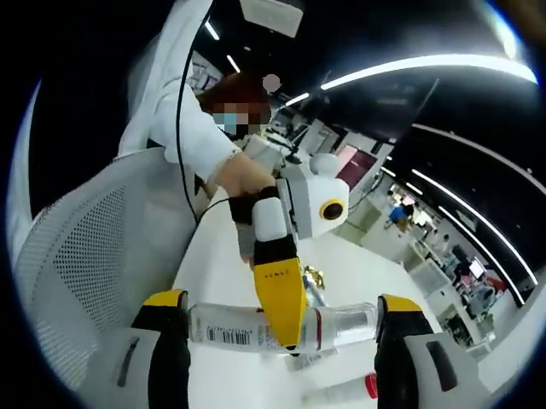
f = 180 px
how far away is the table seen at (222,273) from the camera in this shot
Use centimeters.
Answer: 31.4 centimeters
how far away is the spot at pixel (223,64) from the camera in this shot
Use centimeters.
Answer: 393.1 centimeters
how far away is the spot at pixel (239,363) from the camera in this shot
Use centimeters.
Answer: 18.4 centimeters
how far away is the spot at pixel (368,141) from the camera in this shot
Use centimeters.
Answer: 397.4 centimeters
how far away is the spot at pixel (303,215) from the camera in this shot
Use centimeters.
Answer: 18.4 centimeters
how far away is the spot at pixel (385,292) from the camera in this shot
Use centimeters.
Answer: 58.5 centimeters
